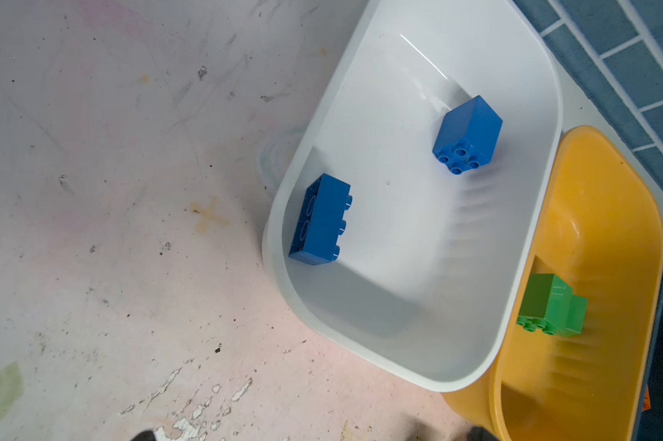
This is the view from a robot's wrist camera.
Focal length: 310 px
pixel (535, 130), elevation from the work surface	5.4 centimeters
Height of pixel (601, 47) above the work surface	1.6 centimeters
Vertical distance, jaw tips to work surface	11.1 centimeters
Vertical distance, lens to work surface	20.0 centimeters
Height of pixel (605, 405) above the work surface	5.1 centimeters
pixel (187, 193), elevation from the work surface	0.0 centimeters
